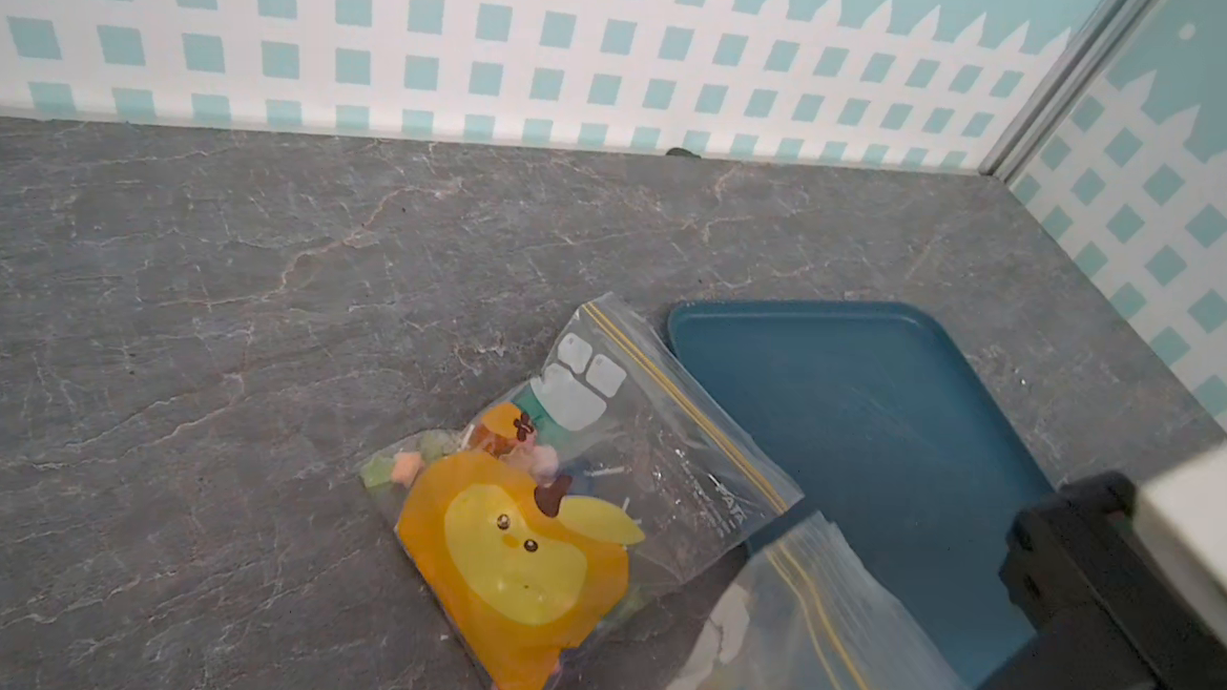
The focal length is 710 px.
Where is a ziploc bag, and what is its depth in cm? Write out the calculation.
Location: (602, 482)
Edges: (434, 595), (701, 389)
Size in the image = sqrt((701 - 434)**2 + (595 - 389)**2) = 337 px
Actual size ~ 19.9 cm
Depth = focal length * actual size / size in the image = 710 * 19.9 / 337 = 41.9 cm
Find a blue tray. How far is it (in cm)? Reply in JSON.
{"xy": [854, 390], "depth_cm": 56.2}
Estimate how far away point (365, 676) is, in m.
0.355
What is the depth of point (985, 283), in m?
0.707
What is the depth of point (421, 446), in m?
0.435
